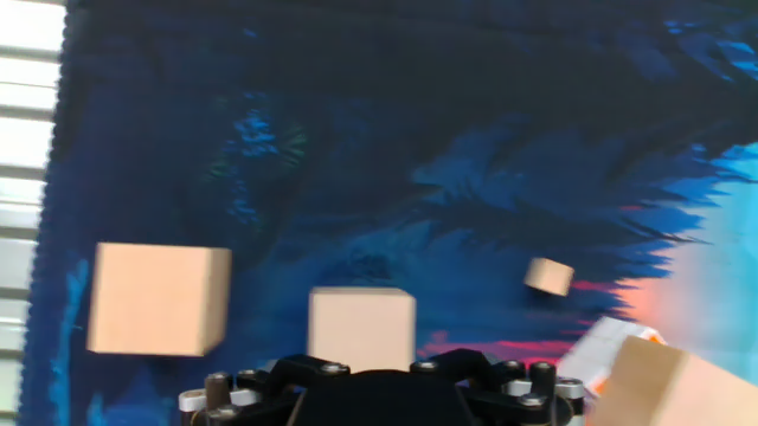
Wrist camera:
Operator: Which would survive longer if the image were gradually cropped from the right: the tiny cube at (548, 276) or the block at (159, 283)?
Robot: the block
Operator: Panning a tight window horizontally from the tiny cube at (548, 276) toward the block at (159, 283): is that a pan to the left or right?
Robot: left
